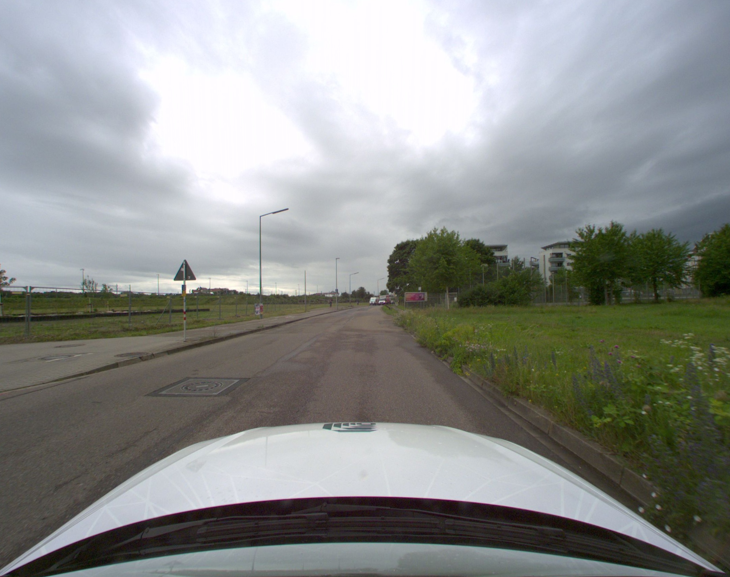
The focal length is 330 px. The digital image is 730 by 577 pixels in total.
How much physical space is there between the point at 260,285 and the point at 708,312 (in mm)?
27022

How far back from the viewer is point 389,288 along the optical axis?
7579cm

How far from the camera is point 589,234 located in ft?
120

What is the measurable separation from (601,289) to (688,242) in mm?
12808

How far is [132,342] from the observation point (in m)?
10.6

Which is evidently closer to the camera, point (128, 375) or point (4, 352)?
point (128, 375)

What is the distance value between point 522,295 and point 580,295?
627 inches

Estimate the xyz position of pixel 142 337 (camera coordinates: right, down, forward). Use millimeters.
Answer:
(-8492, 1857, 11799)

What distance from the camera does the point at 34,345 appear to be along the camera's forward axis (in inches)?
394

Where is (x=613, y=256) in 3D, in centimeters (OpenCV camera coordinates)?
(2544, -316, 3541)

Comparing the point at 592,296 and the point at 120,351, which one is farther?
the point at 592,296

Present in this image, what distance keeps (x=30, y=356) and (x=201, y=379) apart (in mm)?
5721

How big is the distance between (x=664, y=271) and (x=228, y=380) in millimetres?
55550

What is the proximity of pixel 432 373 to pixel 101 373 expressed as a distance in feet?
22.3

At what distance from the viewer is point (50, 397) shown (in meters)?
4.67

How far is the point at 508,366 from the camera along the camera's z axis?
5.46m

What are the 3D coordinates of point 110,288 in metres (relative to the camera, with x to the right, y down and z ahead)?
(-47.59, 0.06, 57.64)

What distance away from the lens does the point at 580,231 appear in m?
37.6

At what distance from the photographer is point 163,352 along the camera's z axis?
8784 mm

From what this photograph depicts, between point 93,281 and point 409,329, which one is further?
point 93,281

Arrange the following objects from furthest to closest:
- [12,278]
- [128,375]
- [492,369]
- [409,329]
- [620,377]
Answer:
1. [12,278]
2. [409,329]
3. [128,375]
4. [492,369]
5. [620,377]

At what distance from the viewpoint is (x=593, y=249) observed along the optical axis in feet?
119

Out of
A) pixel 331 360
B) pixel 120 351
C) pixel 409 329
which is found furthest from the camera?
pixel 409 329
